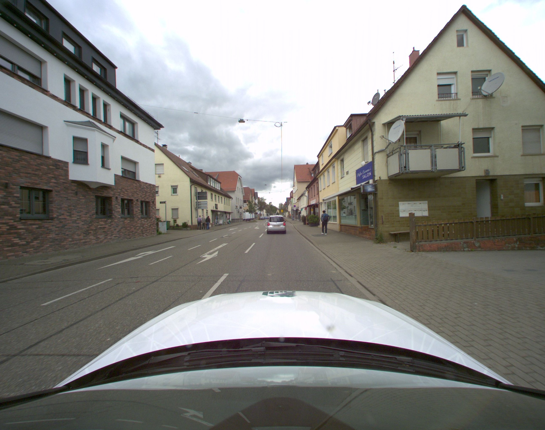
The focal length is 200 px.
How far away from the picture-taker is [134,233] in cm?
1438

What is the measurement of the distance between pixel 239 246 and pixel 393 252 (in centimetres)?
663

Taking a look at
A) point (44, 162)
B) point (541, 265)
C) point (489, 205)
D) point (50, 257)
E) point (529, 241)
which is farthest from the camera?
point (489, 205)

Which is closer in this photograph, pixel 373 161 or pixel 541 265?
pixel 541 265

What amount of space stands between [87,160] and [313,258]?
12413 millimetres

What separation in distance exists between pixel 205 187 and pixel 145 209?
47.0ft

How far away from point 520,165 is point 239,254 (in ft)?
44.2

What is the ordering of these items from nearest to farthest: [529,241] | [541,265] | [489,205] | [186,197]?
1. [541,265]
2. [529,241]
3. [489,205]
4. [186,197]

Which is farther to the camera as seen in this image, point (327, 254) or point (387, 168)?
point (387, 168)

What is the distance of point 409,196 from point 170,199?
24008 mm

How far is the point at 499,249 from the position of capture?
730 centimetres

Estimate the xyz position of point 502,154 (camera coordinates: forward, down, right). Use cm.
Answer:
(956, -275, 1062)

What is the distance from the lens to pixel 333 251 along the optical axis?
8.18 metres

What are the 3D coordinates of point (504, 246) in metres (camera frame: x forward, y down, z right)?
(7.28, 1.16, 8.16)

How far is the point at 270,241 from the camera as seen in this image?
1190 centimetres

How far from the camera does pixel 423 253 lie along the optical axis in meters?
6.98

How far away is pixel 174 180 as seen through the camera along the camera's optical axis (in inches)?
960

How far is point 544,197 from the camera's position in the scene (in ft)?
31.5

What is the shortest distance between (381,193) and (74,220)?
15.1 m

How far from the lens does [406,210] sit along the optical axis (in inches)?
378

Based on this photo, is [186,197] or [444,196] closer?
[444,196]

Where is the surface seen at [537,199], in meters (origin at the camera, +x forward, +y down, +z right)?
(9.77, -0.67, 12.53)

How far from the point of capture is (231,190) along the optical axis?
5043 cm
